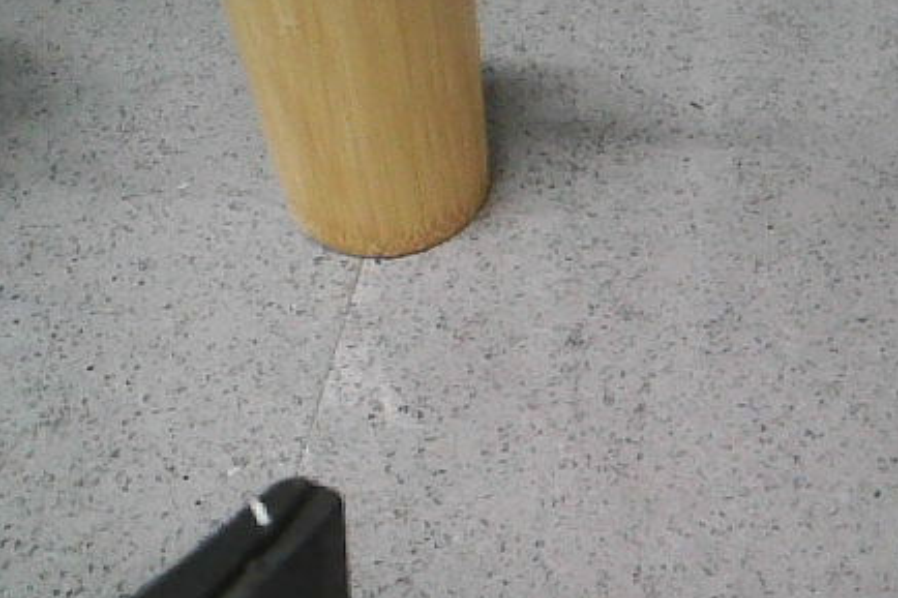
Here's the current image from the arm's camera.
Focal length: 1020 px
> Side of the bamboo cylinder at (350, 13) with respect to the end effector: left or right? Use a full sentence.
With the gripper as reference, the bamboo cylinder at (350, 13) sits to the left.
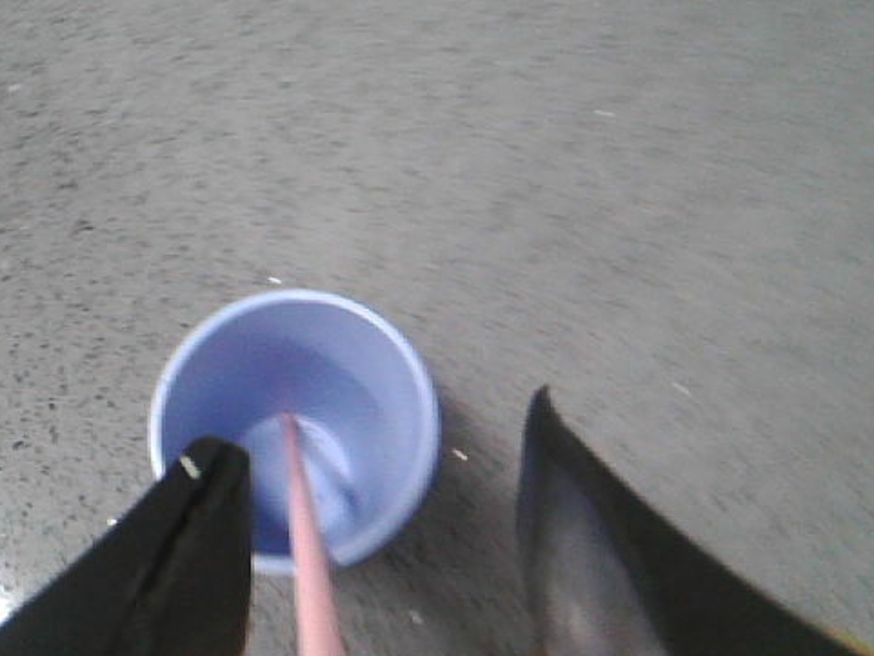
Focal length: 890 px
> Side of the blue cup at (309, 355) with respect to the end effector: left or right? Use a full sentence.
With the gripper as reference, the blue cup at (309, 355) sits to the left.
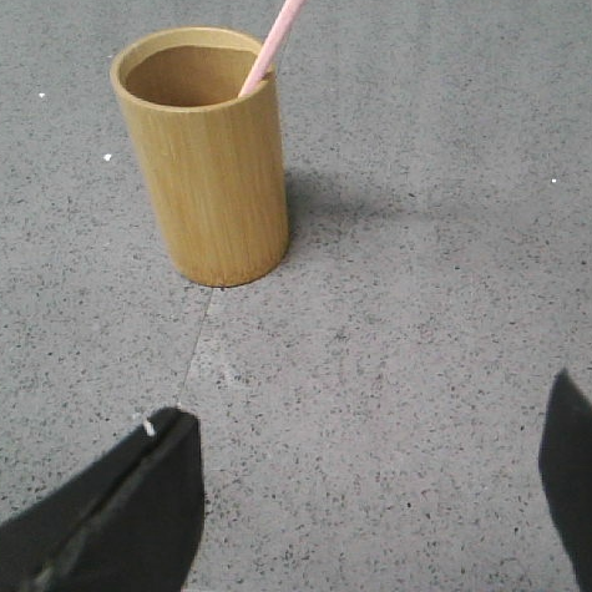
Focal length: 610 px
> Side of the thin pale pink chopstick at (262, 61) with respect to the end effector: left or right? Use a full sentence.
With the gripper as reference, the thin pale pink chopstick at (262, 61) sits to the left.
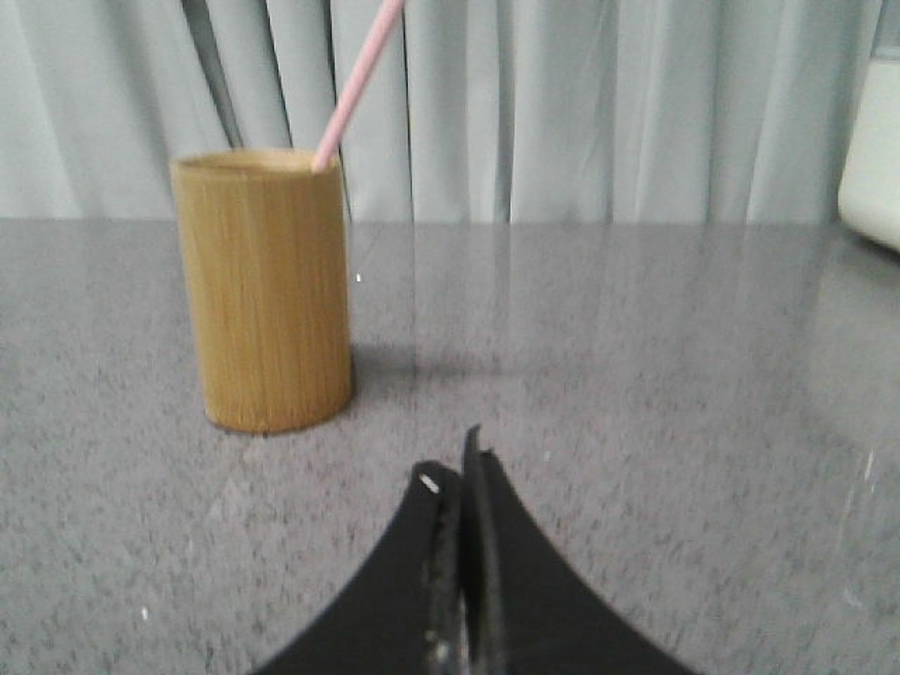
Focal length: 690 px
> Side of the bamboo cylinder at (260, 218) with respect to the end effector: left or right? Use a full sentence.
With the gripper as reference, the bamboo cylinder at (260, 218) sits to the left.
